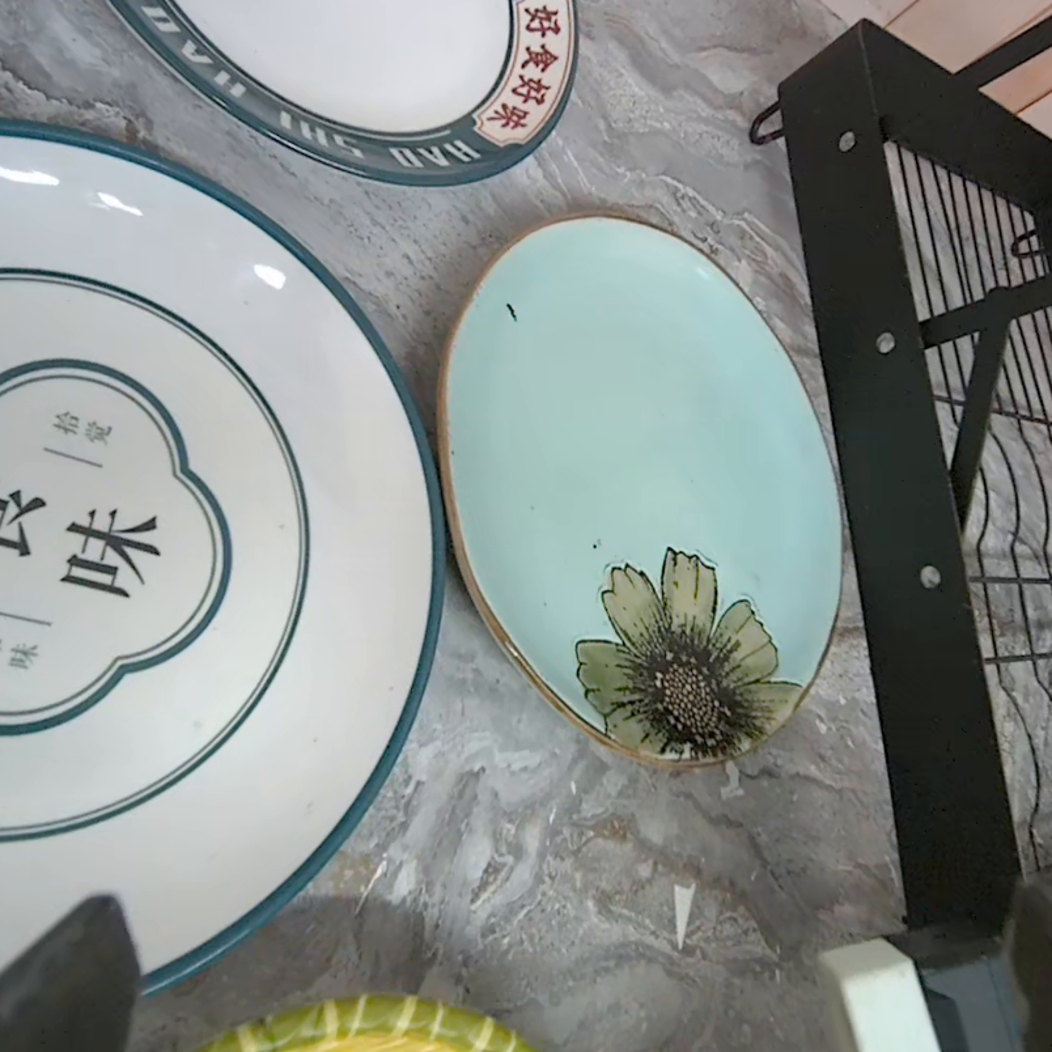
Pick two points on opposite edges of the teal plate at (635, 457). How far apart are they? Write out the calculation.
Actual span ~ 19.3 cm
Edges: (588, 217), (692, 763)
Span in pixels = sqrt((692 - 588)**2 + (763 - 217)**2) = 556 px
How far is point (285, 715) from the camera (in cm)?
24.2
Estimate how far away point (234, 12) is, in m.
0.292
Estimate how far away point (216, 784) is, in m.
0.228
